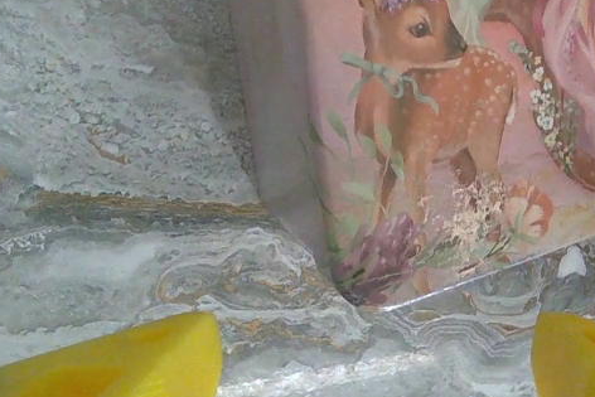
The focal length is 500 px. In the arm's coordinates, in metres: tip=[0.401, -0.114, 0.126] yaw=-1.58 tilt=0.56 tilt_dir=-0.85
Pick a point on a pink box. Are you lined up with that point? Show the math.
Pink box: at (503, 40)
Going straight down, the gripper lands at: (330, 296)
Offset right in the picture: about 0.047 m
Offset up in the picture: about 0.060 m
Picture right, in the arm's axes = (cos(yaw), sin(yaw)) = (cos(-1.58), sin(-1.58)) = (-0.009, -1.000)
Picture up, in the arm's axes = (-sin(yaw), cos(yaw)) = (1.000, -0.009)
Move = offset right * picture right + offset up * picture up = 0.047 * (-0.009, -1.000) + 0.060 * (1.000, -0.009) = (0.060, -0.048) m
Goal = tip + move = (0.401, -0.114) + (0.060, -0.048) = (0.461, -0.162) m
Length of the move = sqrt(0.060^2 + (-0.048)^2) = 0.077 m
Lined up (within 0.02 m)? 0.077 >= 0.02, so no
